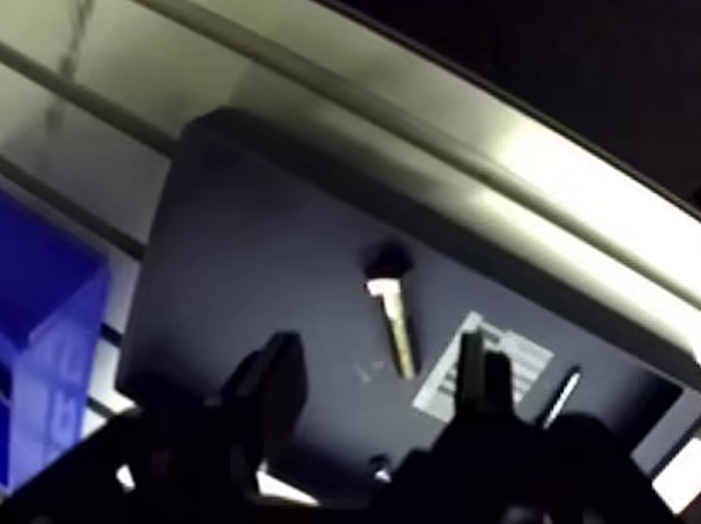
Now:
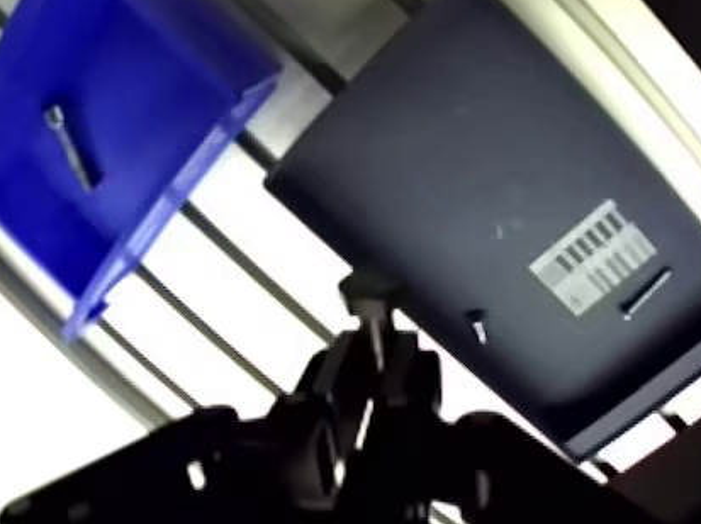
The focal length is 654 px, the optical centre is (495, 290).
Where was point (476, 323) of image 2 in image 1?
[380, 469]
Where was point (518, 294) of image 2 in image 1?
[412, 429]
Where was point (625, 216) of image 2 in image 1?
[498, 326]
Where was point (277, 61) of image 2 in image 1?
[100, 254]
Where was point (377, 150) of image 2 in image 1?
[212, 322]
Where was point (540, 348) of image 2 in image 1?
hidden
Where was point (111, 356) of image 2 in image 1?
out of view
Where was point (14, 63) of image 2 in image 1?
out of view
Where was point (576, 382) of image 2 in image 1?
hidden
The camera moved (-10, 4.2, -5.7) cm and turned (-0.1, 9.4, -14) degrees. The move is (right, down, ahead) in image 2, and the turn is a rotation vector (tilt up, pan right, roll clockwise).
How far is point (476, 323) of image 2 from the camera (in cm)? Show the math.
Match in image 1: (380, 469)
Lens distortion: small
Without the rotation = (380, 469) rotated by (0.1, -9.4, 14) degrees = (223, 428)
Disparity in x = 223 - 476 = -253 px
Pixels from centre = 223 - 495 = -272 px
Depth = (focal length * move right - pixels from centre * move ahead) / disparity = (654 * (-10) - (-272) * (-5.7)) / (-253) = (-6540 - 1550.4) / (-253) = -8090.4 / (-253) = 32.0 cm
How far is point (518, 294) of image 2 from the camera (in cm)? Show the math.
Match in image 1: (412, 429)
Lens distortion: small
Without the rotation = (412, 429) rotated by (0.1, -9.4, 14) degrees = (268, 395)
Disparity in x = 268 - 518 = -250 px
Pixels from centre = 268 - 495 = -227 px
Depth = (focal length * move right - pixels from centre * move ahead) / disparity = (654 * (-10) - (-227) * (-5.7)) / (-250) = (-6540 - 1293.9) / (-250) = -7833.9 / (-250) = 31.3 cm
